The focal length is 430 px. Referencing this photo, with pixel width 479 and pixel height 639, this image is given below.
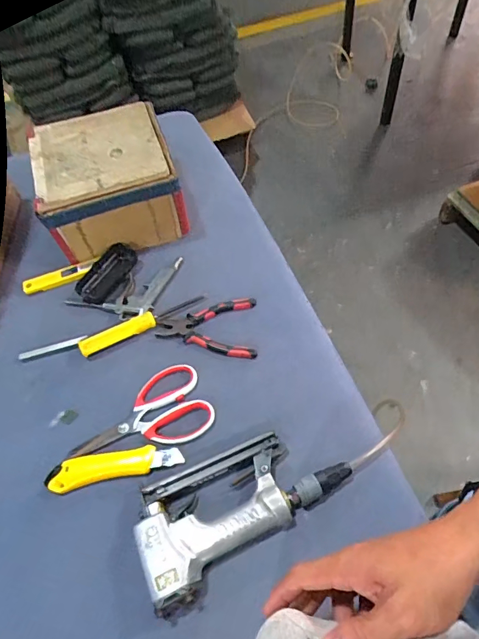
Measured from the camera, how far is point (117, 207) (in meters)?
0.652

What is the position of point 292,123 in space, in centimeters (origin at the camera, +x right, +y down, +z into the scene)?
(26.5, -97.7, 213.5)

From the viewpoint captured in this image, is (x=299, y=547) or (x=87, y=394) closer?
(x=299, y=547)

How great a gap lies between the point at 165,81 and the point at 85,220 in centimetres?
138.1

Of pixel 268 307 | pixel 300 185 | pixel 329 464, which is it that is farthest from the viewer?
pixel 300 185

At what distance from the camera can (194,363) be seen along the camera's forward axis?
24.04 inches

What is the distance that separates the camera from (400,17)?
148.3 cm

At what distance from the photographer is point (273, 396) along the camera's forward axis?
58.1 cm

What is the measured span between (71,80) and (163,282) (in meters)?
1.576

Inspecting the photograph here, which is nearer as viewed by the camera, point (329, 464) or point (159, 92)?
point (329, 464)

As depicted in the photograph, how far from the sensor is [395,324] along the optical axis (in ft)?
4.840

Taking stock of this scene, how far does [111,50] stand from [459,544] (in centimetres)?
192.1

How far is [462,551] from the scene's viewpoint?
0.279 m

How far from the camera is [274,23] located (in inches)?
89.34

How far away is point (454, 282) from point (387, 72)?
3.179 feet

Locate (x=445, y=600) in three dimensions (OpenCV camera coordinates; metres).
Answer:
(0.129, 0.176, 0.269)

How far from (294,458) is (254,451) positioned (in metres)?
0.051

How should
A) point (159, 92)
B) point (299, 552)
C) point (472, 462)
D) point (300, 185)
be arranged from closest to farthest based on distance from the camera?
point (299, 552) → point (472, 462) → point (300, 185) → point (159, 92)

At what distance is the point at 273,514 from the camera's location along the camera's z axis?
474 mm

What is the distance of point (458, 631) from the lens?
0.915ft

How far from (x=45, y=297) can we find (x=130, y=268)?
0.144m

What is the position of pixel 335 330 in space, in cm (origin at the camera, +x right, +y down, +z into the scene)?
(31.7, 3.5, 141.7)

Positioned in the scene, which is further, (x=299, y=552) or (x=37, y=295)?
(x=37, y=295)
